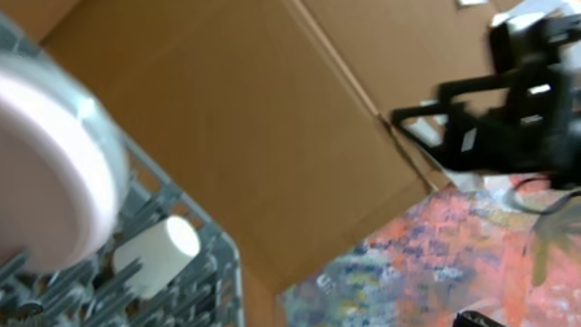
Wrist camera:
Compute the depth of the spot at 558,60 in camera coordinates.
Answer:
The distance between the lens and the spot at 558,60 is 0.34 metres.
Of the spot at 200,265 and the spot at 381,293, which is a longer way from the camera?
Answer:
Between the spot at 200,265 and the spot at 381,293, the more distant from the lens is the spot at 381,293.
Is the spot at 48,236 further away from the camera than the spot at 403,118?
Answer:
No
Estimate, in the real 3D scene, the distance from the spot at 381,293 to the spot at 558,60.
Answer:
As the crow flies, the spot at 381,293 to the spot at 558,60 is 0.80 metres.
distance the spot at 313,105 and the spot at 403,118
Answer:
The actual distance between the spot at 313,105 and the spot at 403,118 is close to 0.51 metres.
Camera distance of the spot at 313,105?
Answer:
The range from the camera to the spot at 313,105 is 0.91 metres.
